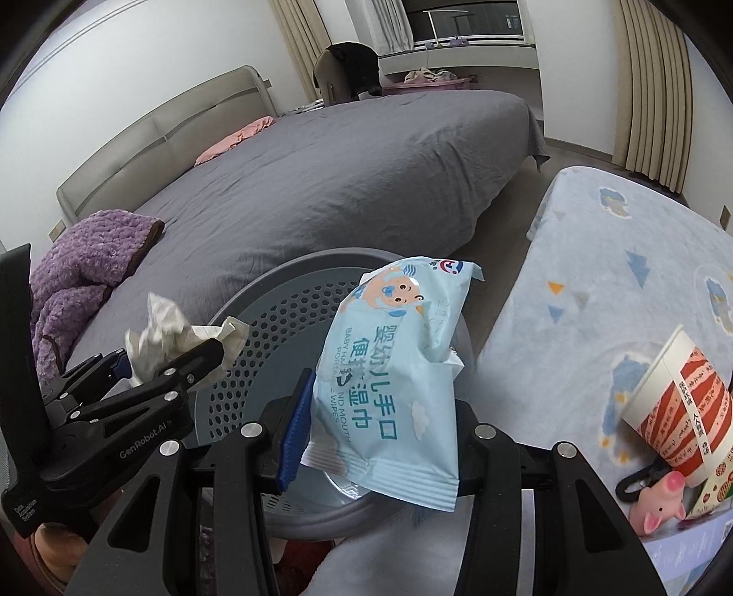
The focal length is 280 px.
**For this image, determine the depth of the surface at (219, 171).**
91.0 centimetres

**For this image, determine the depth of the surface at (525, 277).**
22.6 centimetres

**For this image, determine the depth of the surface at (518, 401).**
16.2 centimetres

